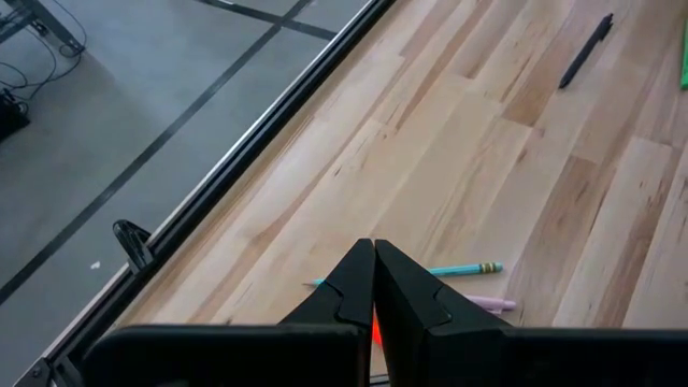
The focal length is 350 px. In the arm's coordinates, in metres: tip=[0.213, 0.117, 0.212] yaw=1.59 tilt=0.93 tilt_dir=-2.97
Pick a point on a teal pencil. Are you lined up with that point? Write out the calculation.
Teal pencil: at (464, 268)
Where the gripper would land if lowered vertically: (413, 358)
Offset right in the image ≈ 0.056 m
Offset up in the image ≈ 0.076 m
Image right, in the arm's axes = (cos(yaw), sin(yaw)) = (cos(1.59), sin(1.59)) = (-0.019, 1.000)
Image up, in the arm's axes = (-sin(yaw), cos(yaw)) = (-1.000, -0.019)
Move = offset right * image right + offset up * image up = 0.056 * (-0.019, 1.000) + 0.076 * (-1.000, -0.019) = (-0.077, 0.055) m
New position = tip + move = (0.213, 0.117) + (-0.077, 0.055) = (0.136, 0.172) m
Distance to move = sqrt((-0.077)^2 + 0.055^2) = 0.095 m
Lined up (within 0.02 m)? 0.095 >= 0.02, so no
